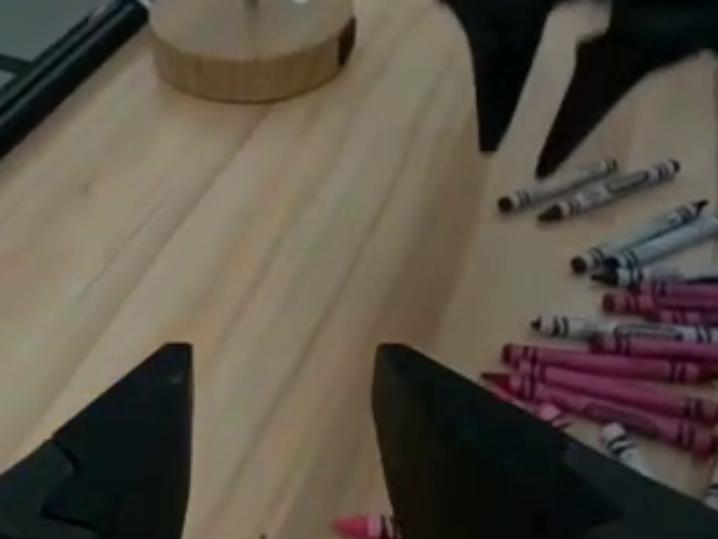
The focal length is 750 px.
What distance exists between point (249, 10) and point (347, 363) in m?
0.28

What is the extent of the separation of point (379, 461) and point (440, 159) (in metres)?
0.20

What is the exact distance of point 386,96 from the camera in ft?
1.62

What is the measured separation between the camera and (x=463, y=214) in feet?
1.38

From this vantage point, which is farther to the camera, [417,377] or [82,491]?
[417,377]

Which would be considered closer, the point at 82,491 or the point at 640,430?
the point at 82,491

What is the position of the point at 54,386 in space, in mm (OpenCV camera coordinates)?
(-137, 53, 323)

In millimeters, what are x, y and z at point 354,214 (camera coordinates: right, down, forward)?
(-4, -30, 415)

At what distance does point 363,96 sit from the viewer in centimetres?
49.2

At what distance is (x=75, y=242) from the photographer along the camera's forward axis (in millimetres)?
385

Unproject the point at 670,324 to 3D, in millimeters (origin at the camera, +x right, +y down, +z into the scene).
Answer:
(138, 24, 373)

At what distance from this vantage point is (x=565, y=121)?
33.4cm

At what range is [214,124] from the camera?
1.524 ft

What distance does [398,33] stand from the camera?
54.9cm

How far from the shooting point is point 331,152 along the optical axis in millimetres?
452

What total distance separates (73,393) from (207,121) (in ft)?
0.69

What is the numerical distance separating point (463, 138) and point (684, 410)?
20.0 cm

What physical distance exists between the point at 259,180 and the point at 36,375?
0.556 feet

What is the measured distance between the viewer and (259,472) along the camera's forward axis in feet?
1.00

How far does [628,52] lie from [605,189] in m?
0.15

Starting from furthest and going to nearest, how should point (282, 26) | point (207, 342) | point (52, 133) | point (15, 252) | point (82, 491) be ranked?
1. point (282, 26)
2. point (52, 133)
3. point (15, 252)
4. point (207, 342)
5. point (82, 491)

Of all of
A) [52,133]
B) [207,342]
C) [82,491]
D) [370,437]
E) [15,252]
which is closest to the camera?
[82,491]

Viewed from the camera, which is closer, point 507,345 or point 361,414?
point 361,414
